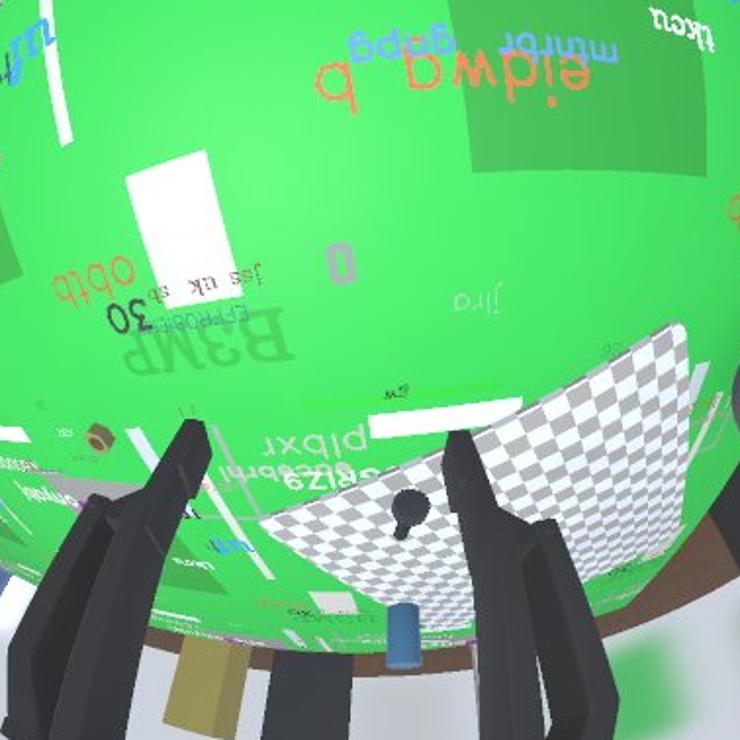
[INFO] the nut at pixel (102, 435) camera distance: 17.6 cm.
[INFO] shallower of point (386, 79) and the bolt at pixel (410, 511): Point (386, 79).
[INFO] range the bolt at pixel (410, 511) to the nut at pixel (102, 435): 16.9 cm.
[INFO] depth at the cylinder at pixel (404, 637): 26.1 cm.
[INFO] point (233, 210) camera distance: 11.9 cm.
